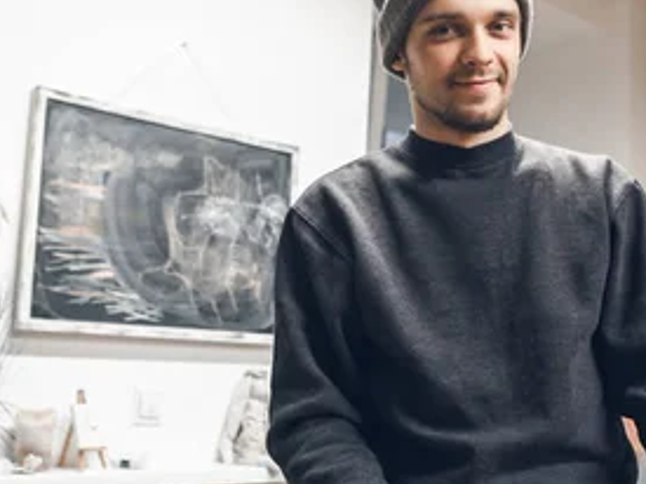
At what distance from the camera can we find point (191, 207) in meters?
2.06

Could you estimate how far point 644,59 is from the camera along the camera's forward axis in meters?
3.23

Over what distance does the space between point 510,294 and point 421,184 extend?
0.16 m

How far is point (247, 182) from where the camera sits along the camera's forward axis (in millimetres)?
2171

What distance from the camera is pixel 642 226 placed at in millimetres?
1019

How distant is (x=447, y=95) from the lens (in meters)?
1.00

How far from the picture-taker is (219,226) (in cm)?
211

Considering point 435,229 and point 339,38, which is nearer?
point 435,229

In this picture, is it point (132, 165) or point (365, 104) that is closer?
point (132, 165)

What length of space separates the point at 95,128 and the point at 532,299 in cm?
117

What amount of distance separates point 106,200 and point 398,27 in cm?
104

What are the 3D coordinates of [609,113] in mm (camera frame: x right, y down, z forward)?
(953, -426, 3169)

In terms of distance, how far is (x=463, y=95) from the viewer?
3.26ft

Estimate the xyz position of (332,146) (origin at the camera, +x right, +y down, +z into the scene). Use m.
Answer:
(0.02, -0.23, 2.36)

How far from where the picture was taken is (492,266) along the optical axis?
1.01 metres

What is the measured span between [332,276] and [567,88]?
2503 millimetres

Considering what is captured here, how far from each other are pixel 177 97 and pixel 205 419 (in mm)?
685

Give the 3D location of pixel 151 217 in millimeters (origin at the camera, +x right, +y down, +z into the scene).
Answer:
(-351, -52, 2002)

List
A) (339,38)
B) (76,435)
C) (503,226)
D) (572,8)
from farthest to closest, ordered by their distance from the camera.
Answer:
(572,8) → (339,38) → (76,435) → (503,226)

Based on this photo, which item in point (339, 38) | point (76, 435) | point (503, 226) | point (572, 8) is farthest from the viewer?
point (572, 8)

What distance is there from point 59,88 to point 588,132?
1956 mm

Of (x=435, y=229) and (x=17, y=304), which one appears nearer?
(x=435, y=229)

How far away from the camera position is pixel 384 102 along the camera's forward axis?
290 centimetres
